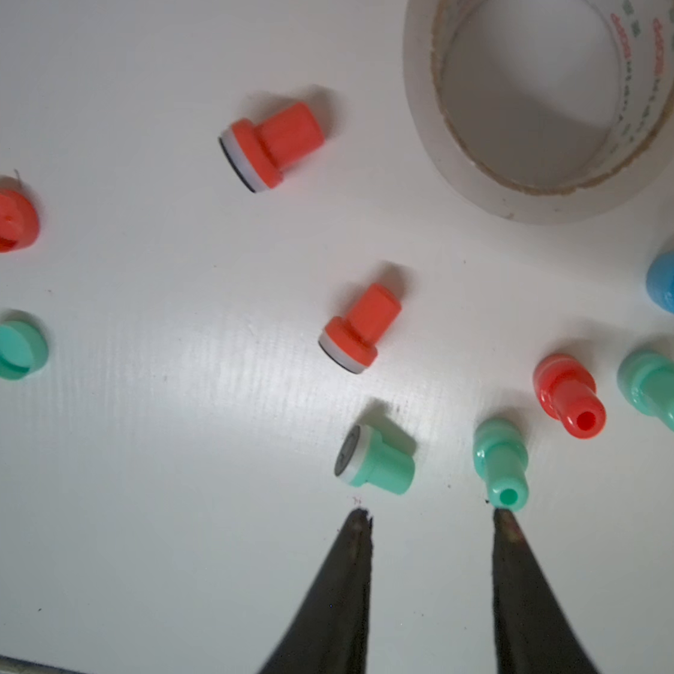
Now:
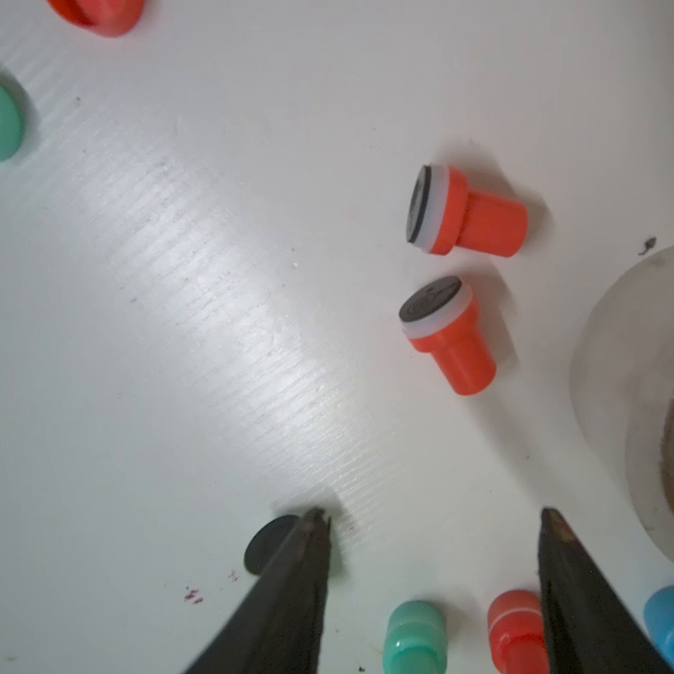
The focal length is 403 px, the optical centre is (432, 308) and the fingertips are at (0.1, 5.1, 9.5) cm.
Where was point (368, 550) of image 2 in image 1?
[423, 416]
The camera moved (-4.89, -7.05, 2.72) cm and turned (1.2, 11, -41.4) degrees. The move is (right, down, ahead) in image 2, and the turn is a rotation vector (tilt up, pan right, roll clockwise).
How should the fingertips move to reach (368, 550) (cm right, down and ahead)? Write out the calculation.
In image 1: (423, 416)
Lens distortion: small
Without the rotation = (423, 416) rotated by (-1.2, -11, 41.4) degrees = (274, 367)
Shift in y = 367 - 550 = -183 px
Pixels from centre = 367 - 308 = 59 px
Depth = (focal length × move down - pixels from centre × move ahead) / shift = (403 × (-7.05) - 59 × 2.72) / (-183) = (-2841.15 - 160.48) / (-183) = -3001.63 / (-183) = 16.4 cm
Right of the camera ≈ -2.6 cm
Down from the camera ≈ 9.2 cm
From the fingertips = (right, down, depth) - fingertips = (-2.6, 9.2, 16.4) - (0.1, 5.1, 9.5) = (-2.7, 4.1, 6.9) cm
Between the fingers? no
